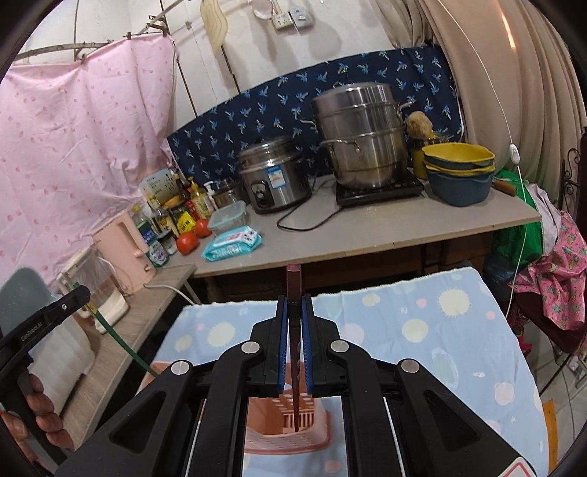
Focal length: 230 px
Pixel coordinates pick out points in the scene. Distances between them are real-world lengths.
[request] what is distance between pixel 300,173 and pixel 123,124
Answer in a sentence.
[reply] A string stretched from pixel 300,173 to pixel 123,124 would measure 87 cm.
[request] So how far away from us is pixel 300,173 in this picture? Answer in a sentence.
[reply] The camera's distance to pixel 300,173 comes out to 82 cm.
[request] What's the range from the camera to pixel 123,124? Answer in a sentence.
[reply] Seen from the camera, pixel 123,124 lies at a depth of 71 cm.
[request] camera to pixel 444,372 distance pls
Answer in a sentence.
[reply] Looking through the camera, pixel 444,372 is about 23 cm away.
